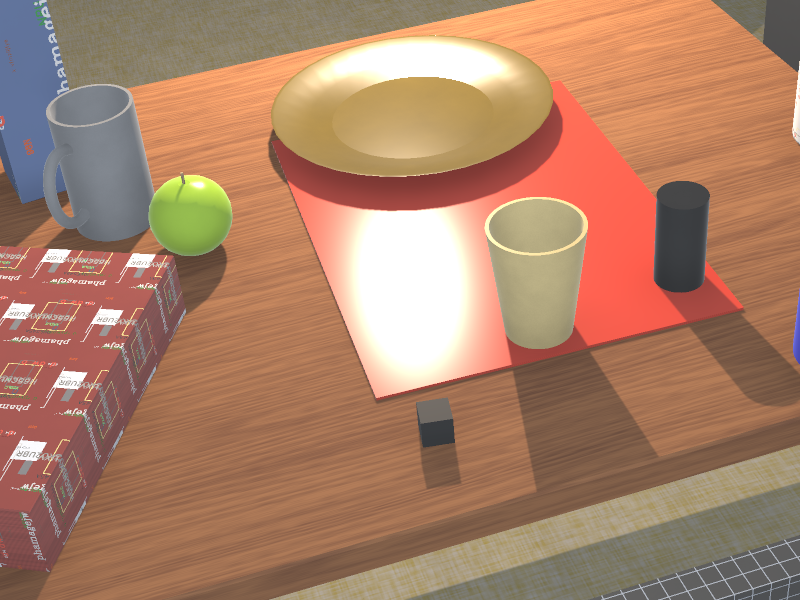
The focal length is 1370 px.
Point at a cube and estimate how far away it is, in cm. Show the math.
Pixel: (435, 422)
Endpoints: (432, 400), (439, 444)
Apparent size = √((439 − 432)² + (444 − 400)²) = 45 px
Physical size ≈ 3.0 cm
Distance from the camera = focal length × physical size ÷ apparent size = 1370 × 3.0 ÷ 45 = 91.3 cm
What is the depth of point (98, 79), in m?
2.723
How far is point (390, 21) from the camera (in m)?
2.821
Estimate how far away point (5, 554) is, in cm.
87.7
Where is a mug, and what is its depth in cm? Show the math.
Pixel: (98, 163)
Endpoints: (75, 88), (109, 240)
Apparent size = √((109 − 75)² + (240 − 88)²) = 156 px
Physical size ≈ 13.1 cm
Distance from the camera = focal length × physical size ÷ apparent size = 1370 × 13.1 ÷ 156 = 115.0 cm
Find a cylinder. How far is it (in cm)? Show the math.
Pixel: (681, 236)
Endpoints: (679, 292), (683, 181)
Apparent size = √((683 − 679)² + (292 − 181)²) = 111 px
Physical size ≈ 8.5 cm
Distance from the camera = focal length × physical size ÷ apparent size = 1370 × 8.5 ÷ 111 = 104.9 cm
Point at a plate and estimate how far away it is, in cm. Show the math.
Pixel: (412, 105)
Endpoints: (271, 114), (552, 97)
Apparent size = √((552 − 271)² + (114 − 97)²) = 282 px
Physical size ≈ 26.3 cm
Distance from the camera = focal length × physical size ÷ apparent size = 1370 × 26.3 ÷ 282 = 127.8 cm
